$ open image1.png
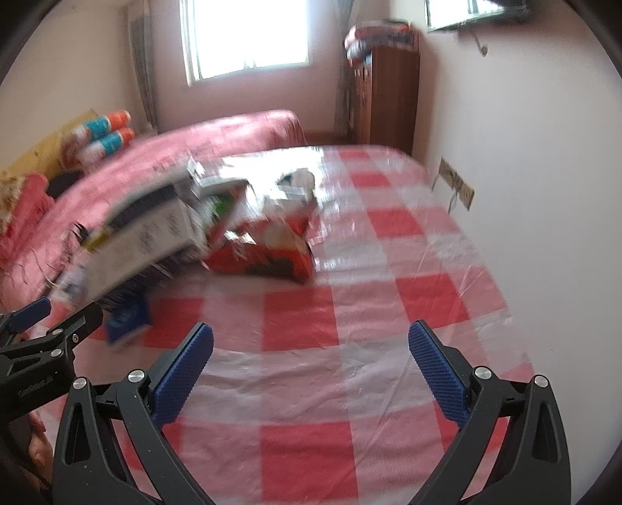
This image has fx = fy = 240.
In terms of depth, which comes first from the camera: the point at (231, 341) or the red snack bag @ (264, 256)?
Weighing the point at (231, 341) against the red snack bag @ (264, 256) for camera distance, the nearer is the point at (231, 341).
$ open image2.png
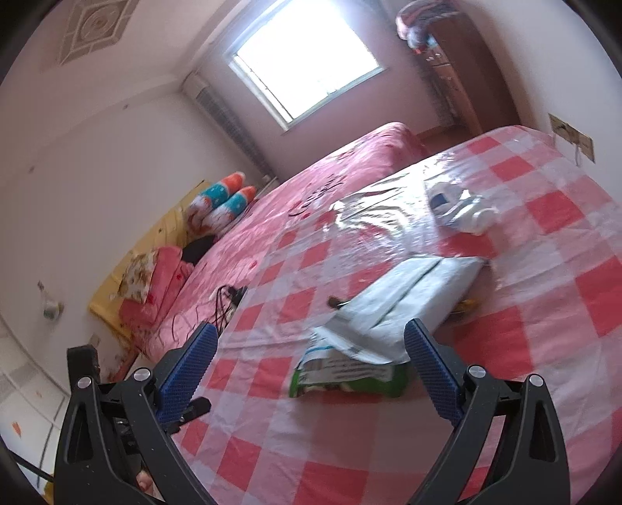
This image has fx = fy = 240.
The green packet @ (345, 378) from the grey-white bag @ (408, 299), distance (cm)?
The estimated distance from the grey-white bag @ (408, 299) to the green packet @ (345, 378) is 7.5 centimeters.
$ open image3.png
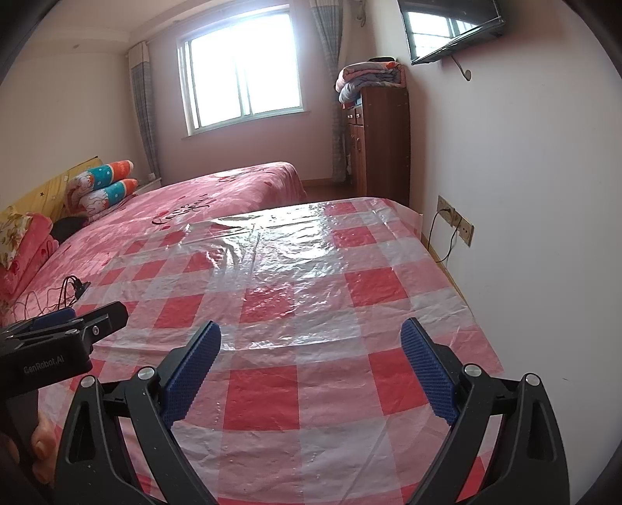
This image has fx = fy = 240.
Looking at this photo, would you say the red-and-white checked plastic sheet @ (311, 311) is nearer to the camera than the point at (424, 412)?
no
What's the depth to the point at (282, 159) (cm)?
The depth of the point at (282, 159) is 248.1 centimeters.
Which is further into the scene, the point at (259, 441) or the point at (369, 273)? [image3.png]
Seen from the camera, of the point at (259, 441) and the point at (369, 273) the further one is the point at (369, 273).
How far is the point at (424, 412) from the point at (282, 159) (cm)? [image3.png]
The distance separating the point at (424, 412) and the point at (282, 159) is roughly 266.6 centimeters.
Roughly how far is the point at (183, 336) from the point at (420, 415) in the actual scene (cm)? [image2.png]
The distance of the point at (183, 336) from the point at (420, 415) is about 96.5 centimeters.
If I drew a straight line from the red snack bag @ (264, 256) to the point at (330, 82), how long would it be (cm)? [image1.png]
Straight-line distance, the red snack bag @ (264, 256) to the point at (330, 82): 255.1 centimeters.
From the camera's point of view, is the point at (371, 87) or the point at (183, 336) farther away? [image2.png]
Of the pair the point at (183, 336) and the point at (371, 87), the one farther out is the point at (371, 87).
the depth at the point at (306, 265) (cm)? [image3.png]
Relative to the camera, the point at (306, 265) sits at a depth of 29.3 centimeters.
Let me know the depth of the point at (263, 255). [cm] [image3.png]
In camera coordinates, the point at (263, 255) has a depth of 32.5 centimeters.
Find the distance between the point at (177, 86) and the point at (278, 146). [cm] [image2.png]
Taking depth into account, the point at (177, 86) and the point at (278, 146) are 176.8 centimeters apart.
